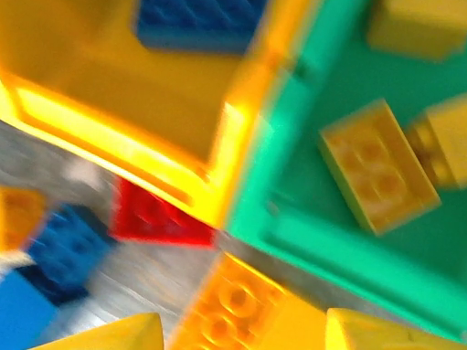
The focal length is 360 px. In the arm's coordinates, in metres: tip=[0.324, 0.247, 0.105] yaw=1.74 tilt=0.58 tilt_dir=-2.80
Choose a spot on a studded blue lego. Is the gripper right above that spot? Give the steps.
Studded blue lego: at (209, 14)
Spot straight below the gripper: (260, 291)
Gap right in the image ≈ -0.020 m
Gap up in the image ≈ 0.128 m
Image right, in the arm's axes = (cos(yaw), sin(yaw)) = (cos(1.74), sin(1.74)) = (-0.168, 0.986)
Image up, in the arm's axes = (-sin(yaw), cos(yaw)) = (-0.986, -0.168)
Move = gap right × image right + gap up × image up = -0.020 × (-0.168, 0.986) + 0.128 × (-0.986, -0.168) = (-0.123, -0.041) m
Target = tip + move = (0.324, 0.247) + (-0.123, -0.041) = (0.201, 0.206) m
Length of the move = √((-0.123)² + (-0.041)²) = 0.130 m
Lined up (within 0.02 m)? 0.130 ≥ 0.02, so no
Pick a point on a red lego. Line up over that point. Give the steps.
Red lego: at (144, 217)
Spot straight below the gripper: (260, 291)
Gap right in the image ≈ -0.052 m
Gap up in the image ≈ 0.033 m
Image right, in the arm's axes = (cos(yaw), sin(yaw)) = (cos(1.74), sin(1.74)) = (-0.168, 0.986)
Image up, in the arm's axes = (-sin(yaw), cos(yaw)) = (-0.986, -0.168)
Move = gap right × image right + gap up × image up = -0.052 × (-0.168, 0.986) + 0.033 × (-0.986, -0.168) = (-0.024, -0.057) m
Target = tip + move = (0.324, 0.247) + (-0.024, -0.057) = (0.300, 0.190) m
Length of the move = √((-0.024)² + (-0.057)²) = 0.062 m
Lined up before moving (within 0.02 m)? 0.062 ≥ 0.02, so no
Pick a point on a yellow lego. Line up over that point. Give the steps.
Yellow lego: at (387, 187)
Spot straight below the gripper: (260, 291)
Gap right in the image ≈ 0.056 m
Gap up in the image ≈ 0.044 m
Image right, in the arm's axes = (cos(yaw), sin(yaw)) = (cos(1.74), sin(1.74)) = (-0.168, 0.986)
Image up, in the arm's axes = (-sin(yaw), cos(yaw)) = (-0.986, -0.168)
Move = gap right × image right + gap up × image up = 0.056 × (-0.168, 0.986) + 0.044 × (-0.986, -0.168) = (-0.053, 0.048) m
Target = tip + move = (0.324, 0.247) + (-0.053, 0.048) = (0.271, 0.295) m
Length of the move = √((-0.053)² + 0.048²) = 0.072 m
Lined up before moving (within 0.02 m)? 0.072 ≥ 0.02, so no
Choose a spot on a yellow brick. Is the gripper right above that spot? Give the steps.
Yellow brick: at (427, 14)
Spot straight below the gripper: (260, 291)
Gap right in the image ≈ 0.074 m
Gap up in the image ≈ 0.114 m
Image right, in the arm's axes = (cos(yaw), sin(yaw)) = (cos(1.74), sin(1.74)) = (-0.168, 0.986)
Image up, in the arm's axes = (-sin(yaw), cos(yaw)) = (-0.986, -0.168)
Move = gap right × image right + gap up × image up = 0.074 × (-0.168, 0.986) + 0.114 × (-0.986, -0.168) = (-0.125, 0.054) m
Target = tip + move = (0.324, 0.247) + (-0.125, 0.054) = (0.199, 0.301) m
Length of the move = √((-0.125)² + 0.054²) = 0.136 m
Lined up (within 0.02 m)? 0.136 ≥ 0.02, so no
